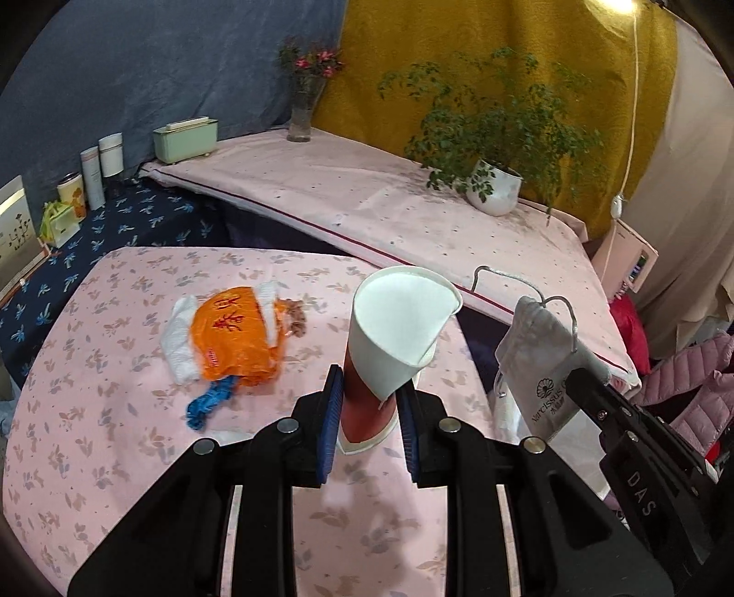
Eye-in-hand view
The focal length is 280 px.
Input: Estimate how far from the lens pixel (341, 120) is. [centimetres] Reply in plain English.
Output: Pixel (341, 120) has a depth from the camera of 101.5 cm.
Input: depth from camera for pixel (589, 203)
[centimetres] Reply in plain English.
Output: From the lens, pixel (589, 203) is about 72.0 cm away.
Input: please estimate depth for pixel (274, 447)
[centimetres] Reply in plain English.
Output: The camera sees pixel (274, 447) at a depth of 6.6 cm.
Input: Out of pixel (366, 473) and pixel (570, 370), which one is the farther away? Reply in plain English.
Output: Between pixel (366, 473) and pixel (570, 370), the one lying at greater depth is pixel (366, 473).
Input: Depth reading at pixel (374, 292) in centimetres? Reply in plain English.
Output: Pixel (374, 292) lies at roughly 11.2 cm from the camera.
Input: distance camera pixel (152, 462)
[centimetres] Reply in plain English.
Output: The photo places pixel (152, 462) at a depth of 18.1 cm.
